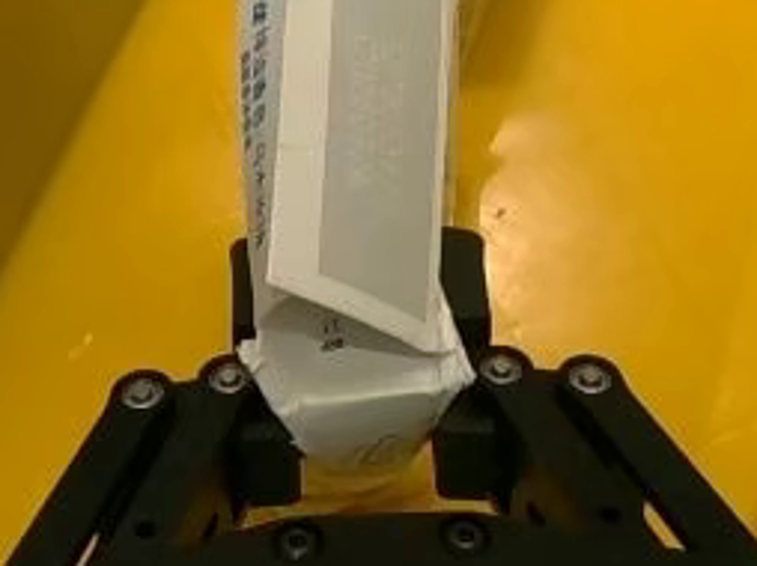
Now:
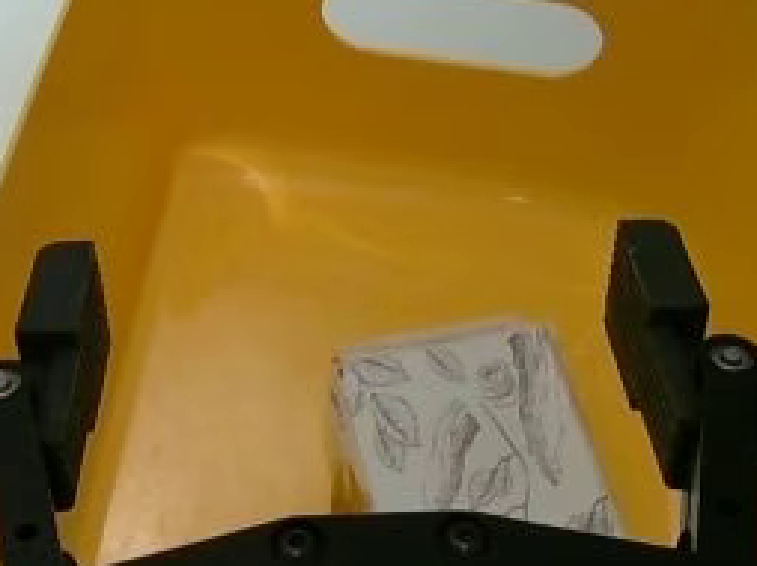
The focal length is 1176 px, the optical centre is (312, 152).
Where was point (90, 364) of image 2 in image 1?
on the gripper
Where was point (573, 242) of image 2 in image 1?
out of view
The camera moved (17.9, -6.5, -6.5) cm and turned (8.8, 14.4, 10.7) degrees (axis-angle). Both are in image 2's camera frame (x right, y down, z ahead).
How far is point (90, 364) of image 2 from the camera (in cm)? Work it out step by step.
Same point in image 1: it moves with the camera, so can't triangulate
Depth by eye ≈ 16.9 cm
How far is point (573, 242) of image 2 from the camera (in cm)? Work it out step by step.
Same point in image 1: out of view, so can't triangulate
Depth by eye ≈ 38.8 cm
